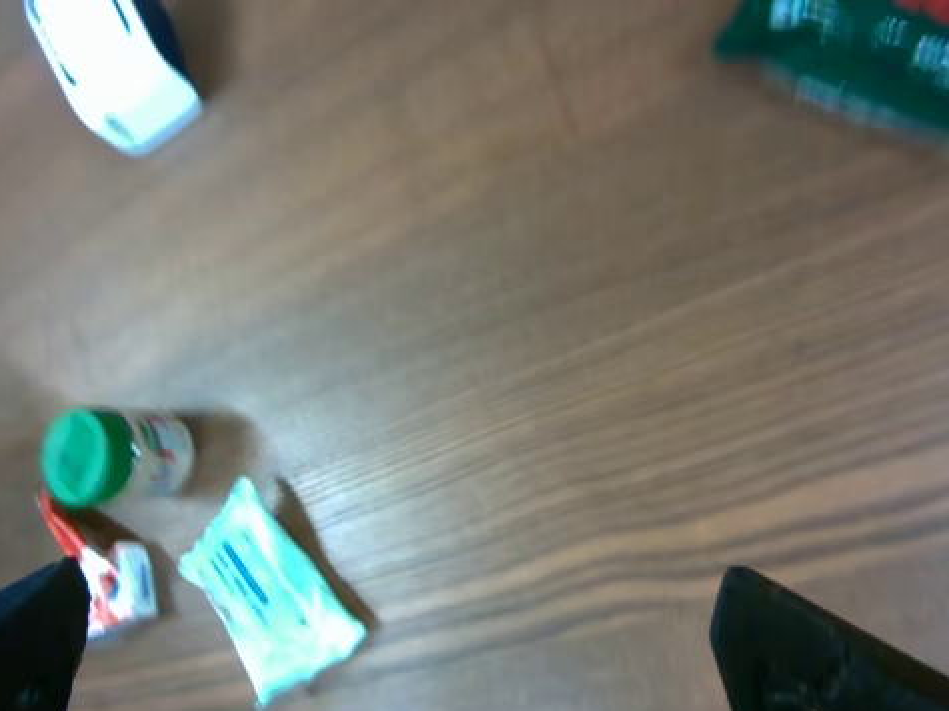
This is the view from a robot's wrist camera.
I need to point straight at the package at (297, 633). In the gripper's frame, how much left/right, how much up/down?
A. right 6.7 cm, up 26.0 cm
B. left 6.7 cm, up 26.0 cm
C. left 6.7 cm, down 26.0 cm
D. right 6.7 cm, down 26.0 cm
C
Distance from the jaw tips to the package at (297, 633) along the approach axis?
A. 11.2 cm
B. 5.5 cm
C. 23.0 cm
C
